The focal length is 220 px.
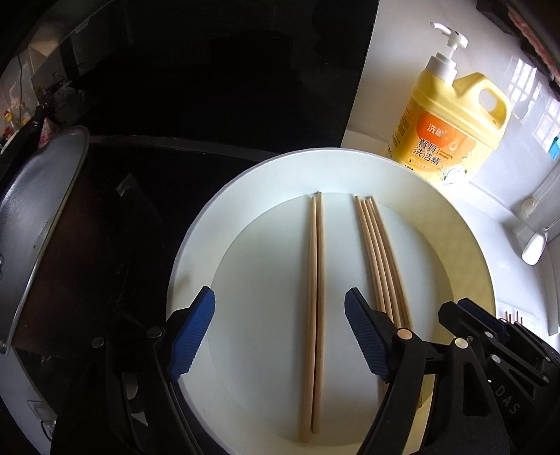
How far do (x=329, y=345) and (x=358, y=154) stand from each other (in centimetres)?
18.0

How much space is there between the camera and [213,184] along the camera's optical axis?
0.263m

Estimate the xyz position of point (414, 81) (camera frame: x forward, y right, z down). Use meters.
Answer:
(0.196, 0.185, -0.210)

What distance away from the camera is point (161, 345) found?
67 mm

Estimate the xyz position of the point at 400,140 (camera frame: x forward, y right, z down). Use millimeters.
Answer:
(215, 147, -114)

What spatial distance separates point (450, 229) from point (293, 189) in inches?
7.25

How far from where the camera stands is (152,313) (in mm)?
143

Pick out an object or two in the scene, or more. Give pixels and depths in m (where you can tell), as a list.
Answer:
- black cooktop (158,168): 0.278 m
- metal pan lid (35,217)
- large white plate (196,266): 0.146 m
- yellow dish-soap jug (452,126)

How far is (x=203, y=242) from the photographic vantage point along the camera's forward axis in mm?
151

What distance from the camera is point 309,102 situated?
20.8 centimetres

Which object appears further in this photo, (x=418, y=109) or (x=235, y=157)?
(x=235, y=157)

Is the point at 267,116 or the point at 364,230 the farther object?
the point at 267,116

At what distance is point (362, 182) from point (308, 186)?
6.0 cm

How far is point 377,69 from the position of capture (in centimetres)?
20.3

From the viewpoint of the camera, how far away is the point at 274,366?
14.7 centimetres

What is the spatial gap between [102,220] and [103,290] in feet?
0.155

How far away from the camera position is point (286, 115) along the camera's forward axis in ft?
0.755

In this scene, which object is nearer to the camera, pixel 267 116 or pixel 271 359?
pixel 271 359
